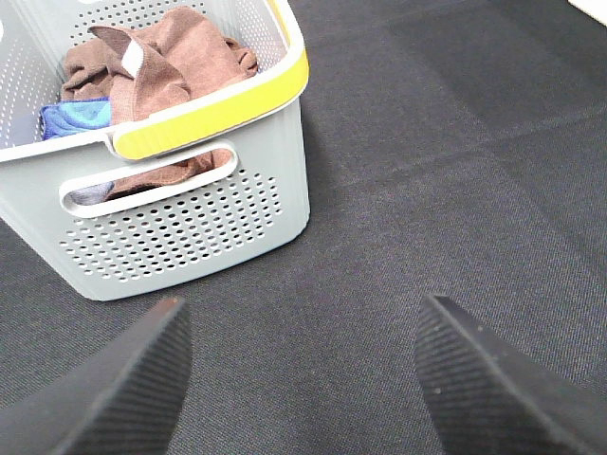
Which is closer to where the photo was taken from, the blue cloth at <75, 113> or the point at <217, 201>?
Answer:
point at <217, 201>
Which lies at the greater depth: the towel at <181, 53> or the point at <143, 312>?
Answer:
towel at <181, 53>
Distance between the point at <143, 312> and the towel at <181, 53> please
Answer in millimeters. Digits only.
Answer:
313
Estimate how far from the lens the point at <209, 143> is. Answer in millimeters. Digits only.
Answer:
316
Which has the lower depth value, the point at <426, 387> or the white tag at <137, 63>?
Answer:
point at <426, 387>
Estimate how far from the lens the point at <27, 336> is. Answer in millimeters. Digits only.
Answer:
418
